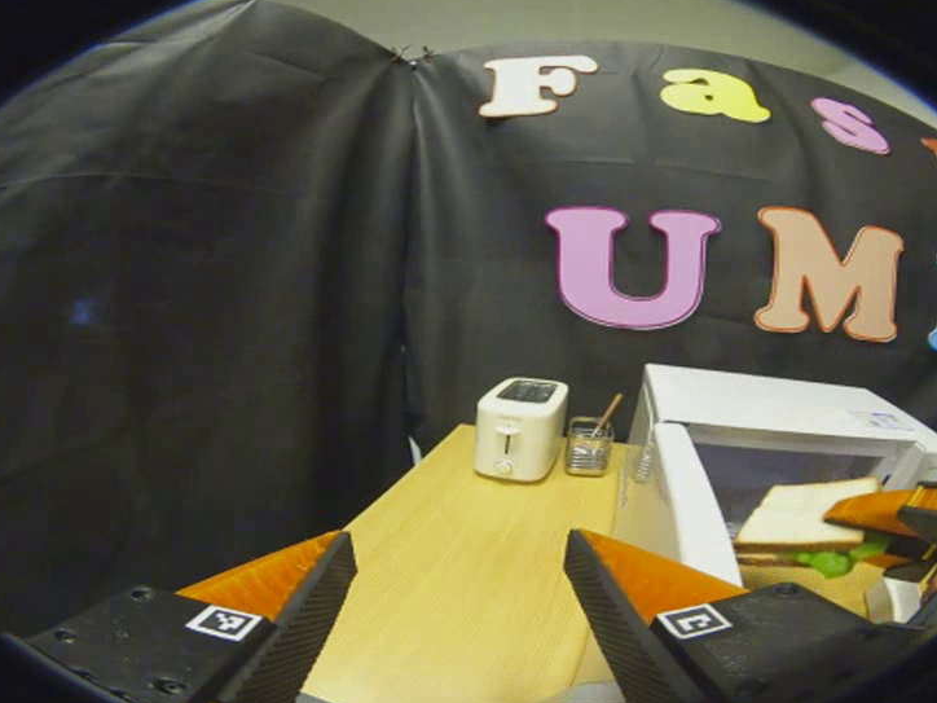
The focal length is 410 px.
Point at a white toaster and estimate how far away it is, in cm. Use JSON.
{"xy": [517, 425], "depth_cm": 60.4}
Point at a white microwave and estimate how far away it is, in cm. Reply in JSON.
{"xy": [735, 435], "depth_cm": 32.5}
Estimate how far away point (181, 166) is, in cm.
35.6
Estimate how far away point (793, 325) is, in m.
0.562
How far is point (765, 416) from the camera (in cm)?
34.3
